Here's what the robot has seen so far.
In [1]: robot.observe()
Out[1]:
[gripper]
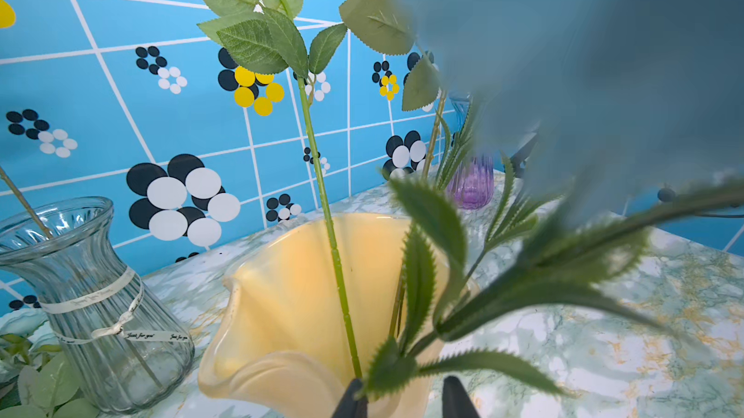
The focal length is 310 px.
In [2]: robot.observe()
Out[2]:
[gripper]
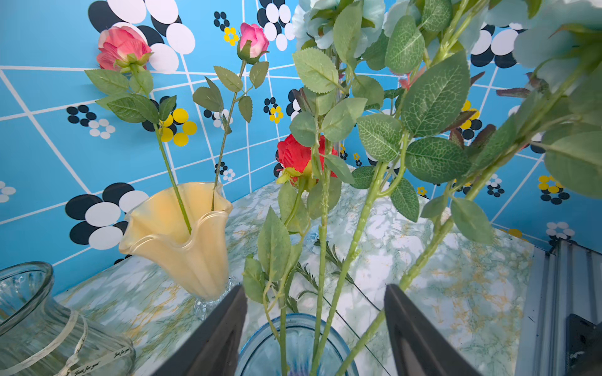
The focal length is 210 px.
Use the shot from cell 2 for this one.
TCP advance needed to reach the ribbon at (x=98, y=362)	3.4 inches.
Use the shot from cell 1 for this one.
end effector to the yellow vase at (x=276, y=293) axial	4.0 inches.
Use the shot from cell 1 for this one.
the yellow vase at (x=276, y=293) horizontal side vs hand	Left.
